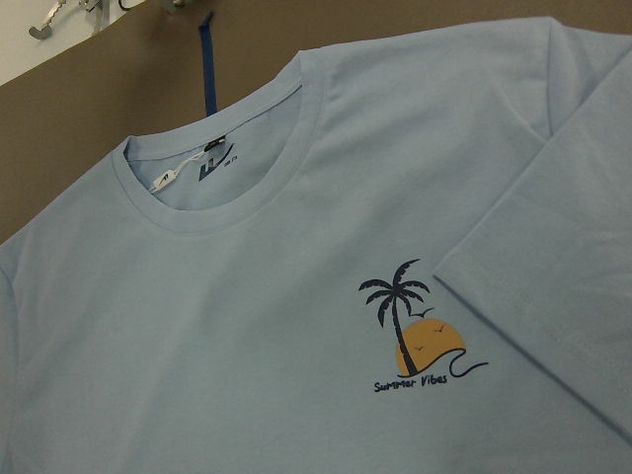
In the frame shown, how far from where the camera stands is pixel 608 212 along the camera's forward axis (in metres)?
0.237

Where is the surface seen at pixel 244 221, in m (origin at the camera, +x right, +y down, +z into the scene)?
(-0.051, -0.010, 0.322)

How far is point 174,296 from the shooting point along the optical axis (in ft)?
1.072

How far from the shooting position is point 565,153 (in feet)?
0.832

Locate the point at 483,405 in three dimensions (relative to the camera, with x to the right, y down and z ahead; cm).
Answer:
(8.5, 8.7, 23.3)

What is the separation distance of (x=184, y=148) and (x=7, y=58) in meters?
0.547

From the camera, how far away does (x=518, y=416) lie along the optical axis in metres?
0.226

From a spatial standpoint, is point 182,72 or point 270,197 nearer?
point 270,197

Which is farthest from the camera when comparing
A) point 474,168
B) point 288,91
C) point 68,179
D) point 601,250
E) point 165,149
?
point 68,179

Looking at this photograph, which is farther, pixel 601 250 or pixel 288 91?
pixel 288 91

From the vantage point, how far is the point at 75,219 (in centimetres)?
39.0

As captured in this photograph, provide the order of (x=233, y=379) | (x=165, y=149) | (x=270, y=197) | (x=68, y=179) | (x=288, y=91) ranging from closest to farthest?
(x=233, y=379) → (x=270, y=197) → (x=288, y=91) → (x=165, y=149) → (x=68, y=179)

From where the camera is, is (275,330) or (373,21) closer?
(275,330)

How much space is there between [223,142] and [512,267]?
0.222 m

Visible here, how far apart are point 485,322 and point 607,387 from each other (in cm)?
6.1

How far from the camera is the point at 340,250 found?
0.288 metres

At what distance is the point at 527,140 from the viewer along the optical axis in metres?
0.263

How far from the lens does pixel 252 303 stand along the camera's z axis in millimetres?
301

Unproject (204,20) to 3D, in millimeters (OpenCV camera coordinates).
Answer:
(-97, -186, 393)

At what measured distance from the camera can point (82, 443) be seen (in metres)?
0.321

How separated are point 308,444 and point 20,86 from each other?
0.469m

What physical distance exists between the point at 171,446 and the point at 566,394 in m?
0.234

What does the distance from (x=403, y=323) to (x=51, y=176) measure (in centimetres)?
34.9
